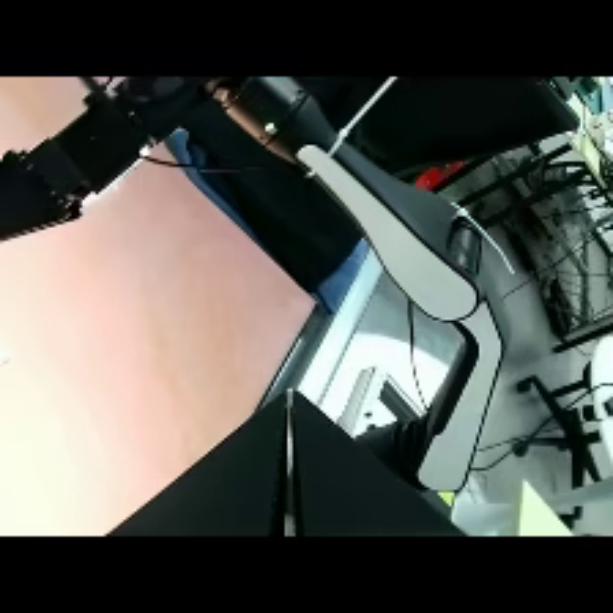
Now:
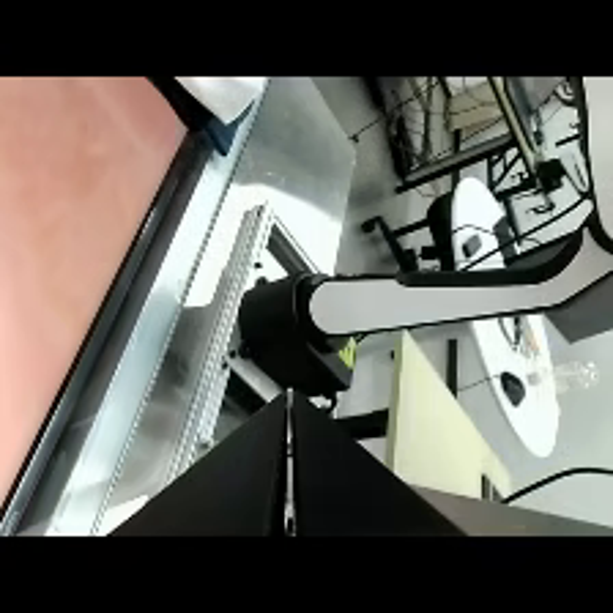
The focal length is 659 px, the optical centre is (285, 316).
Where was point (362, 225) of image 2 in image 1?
[517, 385]
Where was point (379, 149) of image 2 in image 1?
[532, 310]
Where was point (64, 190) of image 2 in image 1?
[212, 354]
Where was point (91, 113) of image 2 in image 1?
[235, 298]
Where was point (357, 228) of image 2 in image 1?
[511, 388]
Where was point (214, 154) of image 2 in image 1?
[334, 324]
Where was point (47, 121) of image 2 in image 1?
[203, 306]
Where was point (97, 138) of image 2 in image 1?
[238, 316]
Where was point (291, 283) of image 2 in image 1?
[391, 427]
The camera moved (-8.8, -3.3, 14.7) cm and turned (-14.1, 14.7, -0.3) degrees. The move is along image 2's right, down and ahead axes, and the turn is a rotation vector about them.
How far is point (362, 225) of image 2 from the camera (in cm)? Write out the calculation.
In image 1: (517, 385)
Lens distortion: small
Corrected for the turn = (517, 385) rotated by (14.1, -14.7, 0.3) degrees = (339, 222)
Parallax in x = 339 - 362 = -23 px
Pixels from centre = 339 - 285 = 54 px
Depth = (focal length · move right - pixels from centre · move ahead) / parallax = (659 · (-8.8) - 54 · 14.7) / (-23) = (-5799.2 - 793.8) / (-23) = -6593 / (-23) = 286.7 cm
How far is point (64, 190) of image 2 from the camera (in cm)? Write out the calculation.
In image 1: (212, 354)
Lens distortion: small
Corrected for the turn = (212, 354) rotated by (14.1, -14.7, 0.3) degrees = (28, 186)
Parallax in x = 28 - 64 = -36 px
Pixels from centre = 28 - 285 = -257 px
Depth = (focal length · move right - pixels from centre · move ahead) / parallax = (659 · (-8.8) - (-257) · 14.7) / (-36) = (-5799.2 - (-3777.9)) / (-36) = -2021.3 / (-36) = 56.1 cm
